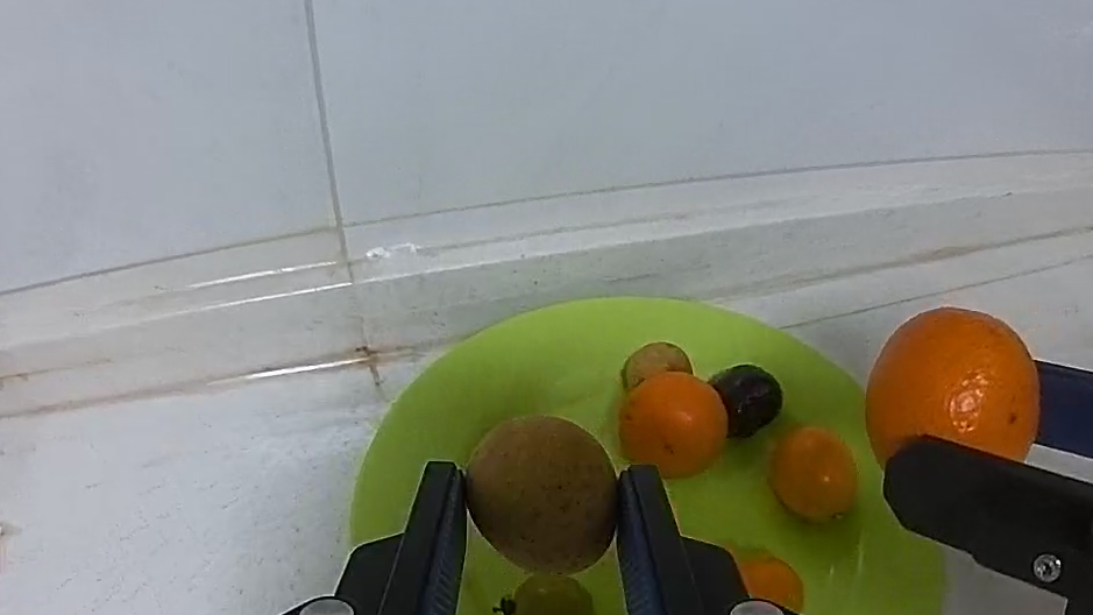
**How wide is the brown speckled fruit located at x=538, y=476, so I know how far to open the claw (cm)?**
2.4 cm

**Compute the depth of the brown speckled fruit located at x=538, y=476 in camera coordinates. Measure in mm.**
108 mm

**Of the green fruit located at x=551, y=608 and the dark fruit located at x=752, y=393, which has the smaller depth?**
the green fruit

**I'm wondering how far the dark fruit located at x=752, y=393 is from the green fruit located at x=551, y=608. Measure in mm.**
118 mm

